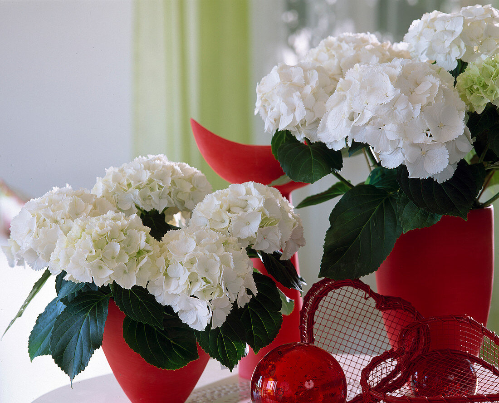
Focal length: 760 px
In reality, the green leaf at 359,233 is 0.085 m wide.
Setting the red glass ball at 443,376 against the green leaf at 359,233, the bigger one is the green leaf.
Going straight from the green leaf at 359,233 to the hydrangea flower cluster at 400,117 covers 0.168 m.
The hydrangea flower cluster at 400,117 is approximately 0.162 m in width.
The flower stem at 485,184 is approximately 0.007 m in width.
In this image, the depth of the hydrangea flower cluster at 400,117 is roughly 0.829 m.
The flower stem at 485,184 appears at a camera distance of 1.040 m.
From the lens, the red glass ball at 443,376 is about 0.914 m away.
